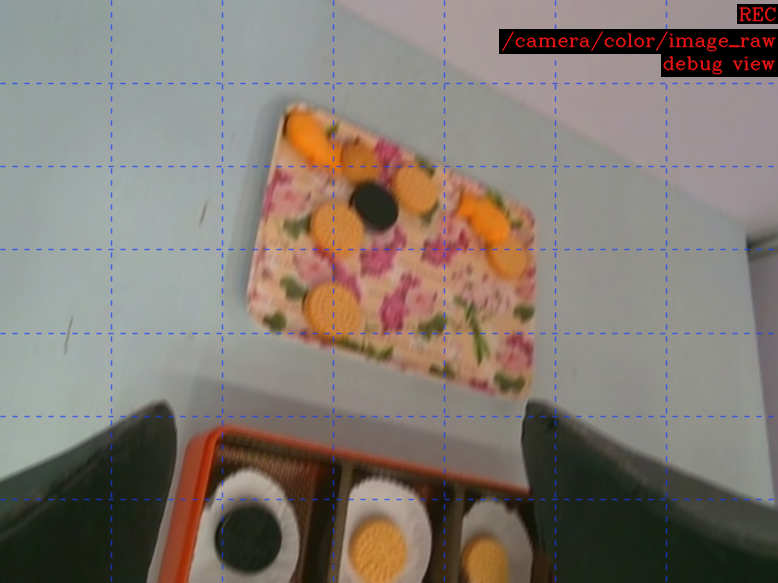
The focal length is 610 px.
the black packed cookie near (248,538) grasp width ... 4.7 centimeters
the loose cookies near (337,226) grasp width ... 4.9 centimeters
